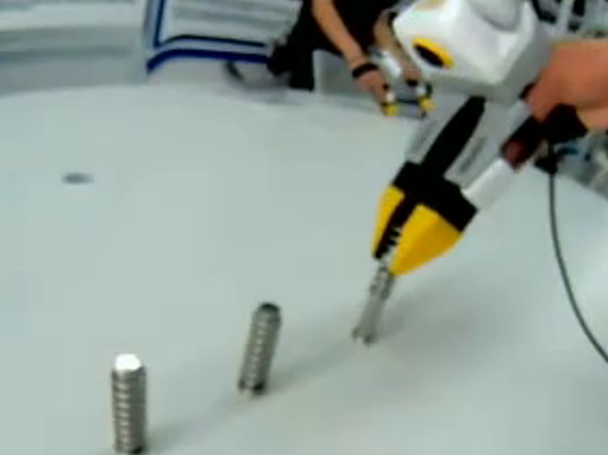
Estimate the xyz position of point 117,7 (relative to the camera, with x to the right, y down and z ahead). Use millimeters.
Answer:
(-846, -1094, 1873)

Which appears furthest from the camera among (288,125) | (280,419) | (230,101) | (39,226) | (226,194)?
(230,101)

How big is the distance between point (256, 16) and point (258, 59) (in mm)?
269

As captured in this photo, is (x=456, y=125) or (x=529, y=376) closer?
(x=456, y=125)

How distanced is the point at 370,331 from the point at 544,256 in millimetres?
410

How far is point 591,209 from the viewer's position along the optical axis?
1.073m

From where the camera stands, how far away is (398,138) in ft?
3.410

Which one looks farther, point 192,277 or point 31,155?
point 31,155

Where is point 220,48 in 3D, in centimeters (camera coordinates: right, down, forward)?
(-43.8, -100.9, 236.6)

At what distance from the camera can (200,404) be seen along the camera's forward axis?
0.226m

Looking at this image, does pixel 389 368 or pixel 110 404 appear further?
pixel 389 368

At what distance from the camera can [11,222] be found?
13.78 inches

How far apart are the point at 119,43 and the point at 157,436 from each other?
3.359 ft

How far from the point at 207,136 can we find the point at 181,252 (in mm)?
371

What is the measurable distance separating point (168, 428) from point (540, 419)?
25.1 centimetres

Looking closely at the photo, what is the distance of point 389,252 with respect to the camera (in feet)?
0.946

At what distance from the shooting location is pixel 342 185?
0.609 metres

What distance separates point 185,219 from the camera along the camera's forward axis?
1.368 ft

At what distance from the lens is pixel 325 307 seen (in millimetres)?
336

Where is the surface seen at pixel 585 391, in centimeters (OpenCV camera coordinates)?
(24.3, 12.5, 31.6)

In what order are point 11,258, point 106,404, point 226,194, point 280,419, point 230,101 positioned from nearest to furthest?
point 106,404 → point 280,419 → point 11,258 → point 226,194 → point 230,101

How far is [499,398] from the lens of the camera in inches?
11.22

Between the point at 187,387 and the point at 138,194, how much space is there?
27.1 centimetres
